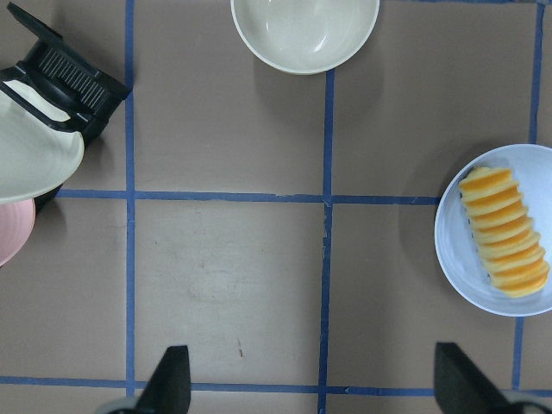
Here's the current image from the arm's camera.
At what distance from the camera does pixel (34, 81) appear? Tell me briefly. Looks like 44.7 cm.
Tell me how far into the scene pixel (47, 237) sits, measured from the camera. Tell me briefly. 49.0 cm or so.
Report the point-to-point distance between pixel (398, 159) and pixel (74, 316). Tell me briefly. About 44.1 cm, straight-line.
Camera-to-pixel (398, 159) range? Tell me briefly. Depth: 47.8 cm.
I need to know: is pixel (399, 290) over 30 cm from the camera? Yes.
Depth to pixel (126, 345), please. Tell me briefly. It's 50.3 cm away.
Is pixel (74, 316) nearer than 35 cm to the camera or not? No.
